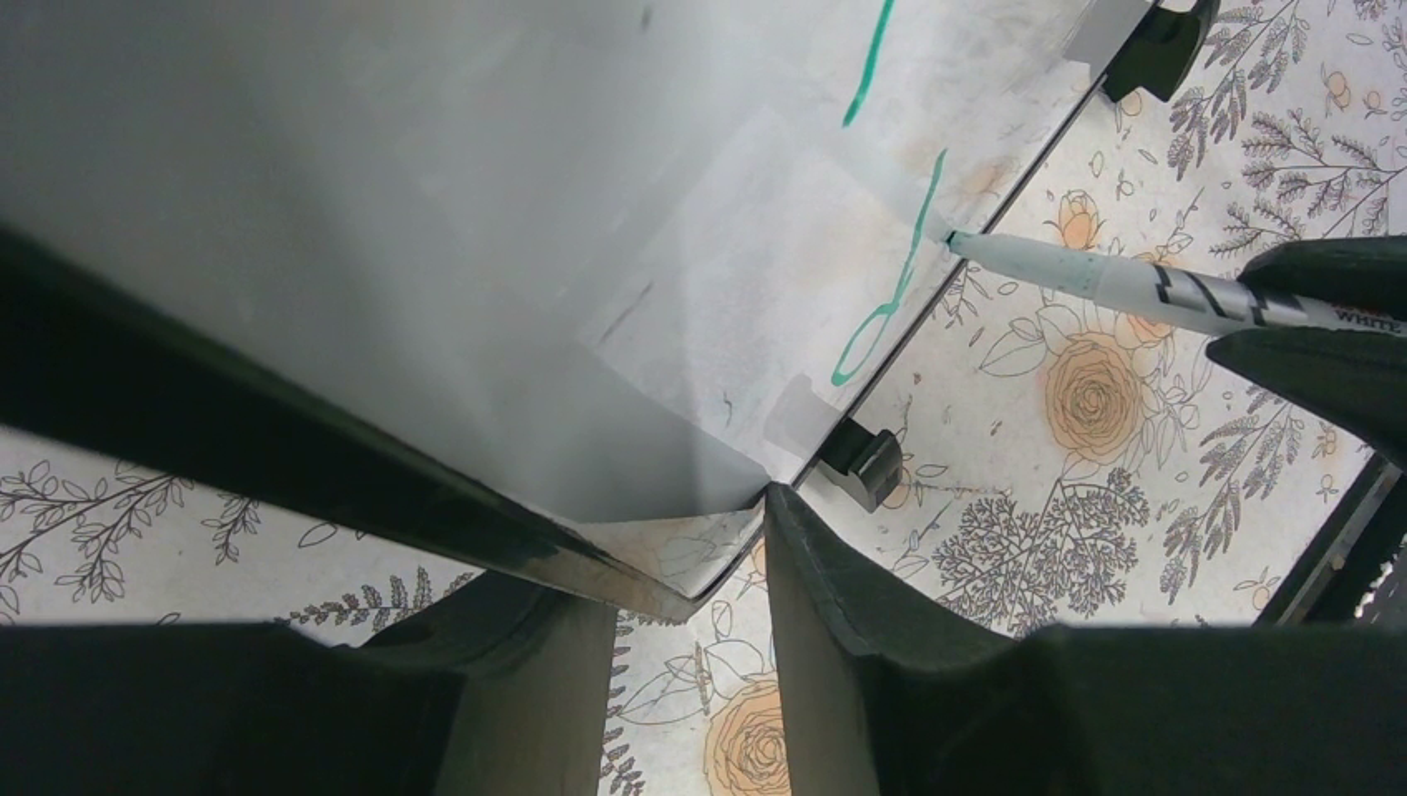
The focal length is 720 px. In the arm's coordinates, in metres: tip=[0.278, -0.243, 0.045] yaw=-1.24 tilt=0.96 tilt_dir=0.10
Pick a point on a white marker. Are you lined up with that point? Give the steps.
White marker: pixel (1208, 305)
Where the gripper would land if lowered straight down: (696, 494)
Offset right in the image ≈ 0.077 m
Offset up in the image ≈ 0.035 m
Image right, in the arm's axes = (cos(yaw), sin(yaw)) = (cos(-1.24), sin(-1.24)) = (0.325, -0.946)
Image up, in the arm's axes = (-sin(yaw), cos(yaw)) = (0.946, 0.325)
Move = offset right · image right + offset up · image up = 0.077 · (0.325, -0.946) + 0.035 · (0.946, 0.325) = (0.058, -0.061) m
New position = tip + move = (0.278, -0.243) + (0.058, -0.061) = (0.336, -0.304) m
Length of the move = √(0.058² + (-0.061)²) = 0.084 m
Lined up (within 0.02 m)? 0.084 ≥ 0.02, so no
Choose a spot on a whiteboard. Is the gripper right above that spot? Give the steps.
Whiteboard: pixel (530, 216)
Where the gripper would land if lowered straight down: (696, 494)
Offset right in the image ≈ -0.041 m
Offset up in the image ≈ 0.026 m
Image right, in the arm's axes = (cos(yaw), sin(yaw)) = (cos(-1.24), sin(-1.24)) = (0.325, -0.946)
Image up, in the arm's axes = (-sin(yaw), cos(yaw)) = (0.946, 0.325)
Move = offset right · image right + offset up · image up = -0.041 · (0.325, -0.946) + 0.026 · (0.946, 0.325) = (0.011, 0.047) m
New position = tip + move = (0.278, -0.243) + (0.011, 0.047) = (0.289, -0.196) m
Length of the move = √(0.011² + 0.047²) = 0.048 m
Lined up (within 0.02 m)? 0.048 ≥ 0.02, so no
